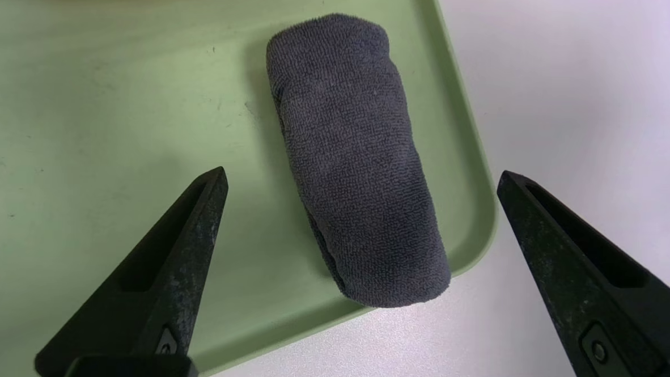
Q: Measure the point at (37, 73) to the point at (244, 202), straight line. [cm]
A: 10.8 centimeters
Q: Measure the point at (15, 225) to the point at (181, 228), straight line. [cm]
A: 12.1 centimeters
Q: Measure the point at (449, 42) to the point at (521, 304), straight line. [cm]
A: 15.3 centimeters
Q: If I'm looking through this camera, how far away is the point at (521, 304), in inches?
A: 8.3 inches
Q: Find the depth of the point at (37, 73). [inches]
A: 6.4 inches
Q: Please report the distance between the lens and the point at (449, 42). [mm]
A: 194 millimeters
